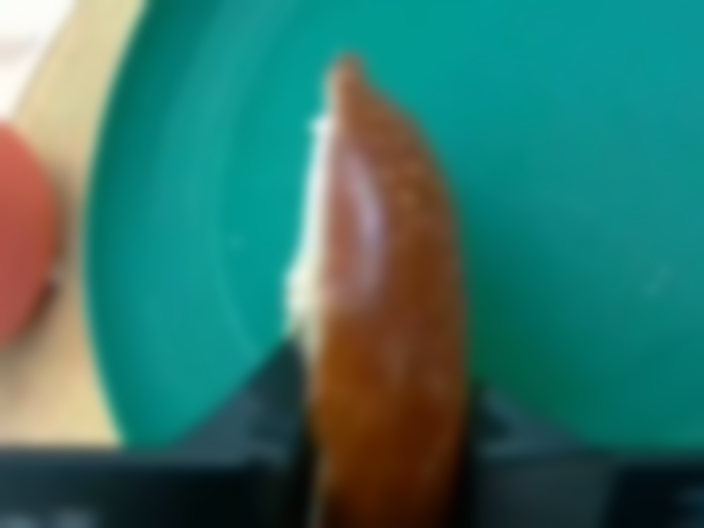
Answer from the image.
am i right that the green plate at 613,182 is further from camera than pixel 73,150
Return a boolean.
false

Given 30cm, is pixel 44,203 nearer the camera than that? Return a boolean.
true

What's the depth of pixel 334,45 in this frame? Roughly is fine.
18cm

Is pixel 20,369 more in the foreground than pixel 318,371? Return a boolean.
false

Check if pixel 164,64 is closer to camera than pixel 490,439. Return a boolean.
false

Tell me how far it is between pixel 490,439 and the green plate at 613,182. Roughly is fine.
9cm

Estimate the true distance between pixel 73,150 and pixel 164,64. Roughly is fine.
13cm

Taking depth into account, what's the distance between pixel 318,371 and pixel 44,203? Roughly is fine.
21cm

